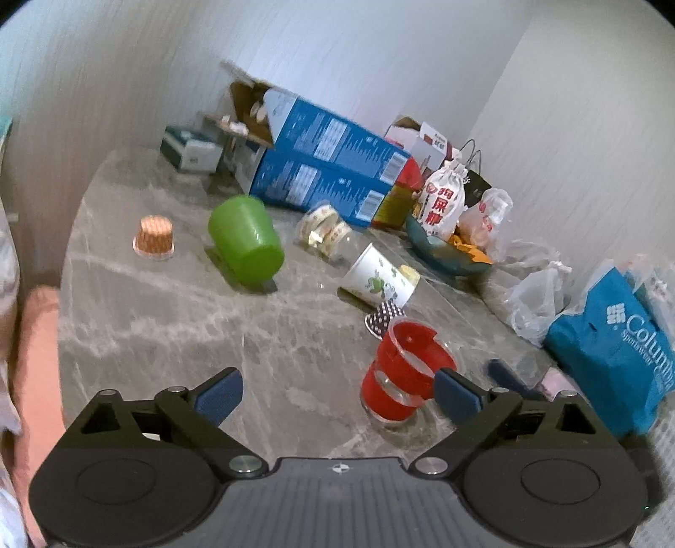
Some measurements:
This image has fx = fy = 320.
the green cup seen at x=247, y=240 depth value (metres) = 0.31
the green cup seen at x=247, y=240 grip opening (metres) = 0.06
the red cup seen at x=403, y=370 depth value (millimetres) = 227
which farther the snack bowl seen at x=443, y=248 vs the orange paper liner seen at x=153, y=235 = snack bowl
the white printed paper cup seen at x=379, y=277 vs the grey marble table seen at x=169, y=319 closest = grey marble table
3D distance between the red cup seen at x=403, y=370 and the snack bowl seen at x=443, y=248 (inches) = 19
